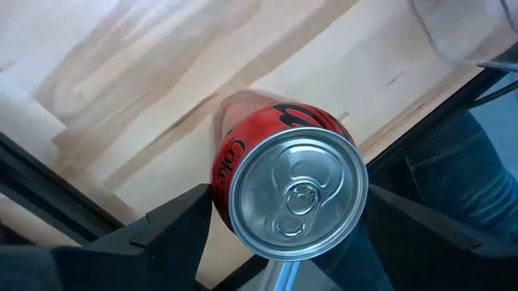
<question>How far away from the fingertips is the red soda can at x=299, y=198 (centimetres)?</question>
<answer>2 centimeters</answer>
